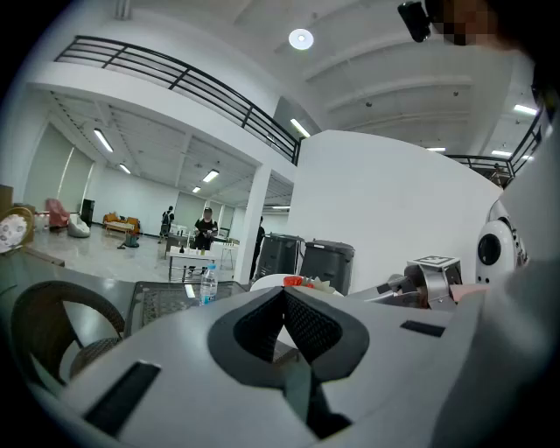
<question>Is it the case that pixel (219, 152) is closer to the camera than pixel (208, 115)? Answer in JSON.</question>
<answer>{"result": false}</answer>
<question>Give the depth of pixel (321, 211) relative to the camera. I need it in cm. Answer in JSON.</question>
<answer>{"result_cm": 239}</answer>
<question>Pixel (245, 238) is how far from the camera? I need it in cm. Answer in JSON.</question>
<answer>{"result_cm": 223}</answer>
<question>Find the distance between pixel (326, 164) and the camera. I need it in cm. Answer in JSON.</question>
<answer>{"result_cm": 250}</answer>
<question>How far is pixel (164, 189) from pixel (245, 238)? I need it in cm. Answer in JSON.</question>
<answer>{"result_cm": 495}</answer>
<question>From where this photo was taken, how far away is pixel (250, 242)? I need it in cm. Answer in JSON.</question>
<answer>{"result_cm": 226}</answer>
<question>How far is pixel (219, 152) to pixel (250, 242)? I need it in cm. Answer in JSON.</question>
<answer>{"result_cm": 201}</answer>
